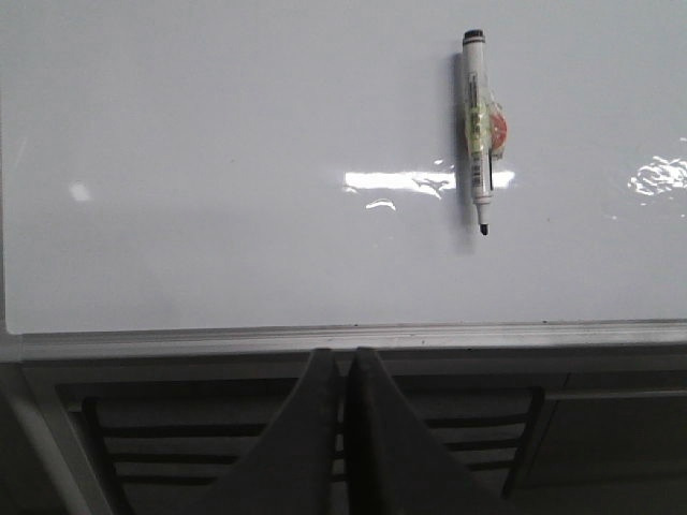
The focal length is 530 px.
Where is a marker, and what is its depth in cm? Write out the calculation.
Position in the image: (476, 90)
Edges: (473, 30), (483, 234)
Span in pixels = √((483 − 473)² + (234 − 30)²) = 204 px
Actual span ≈ 13.4 cm
Distance = focal length × actual span ÷ span in pixels = 530 × 13.4 ÷ 204 = 34.8 cm
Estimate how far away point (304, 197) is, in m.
0.368
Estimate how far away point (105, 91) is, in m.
0.354
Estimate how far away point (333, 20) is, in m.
0.360
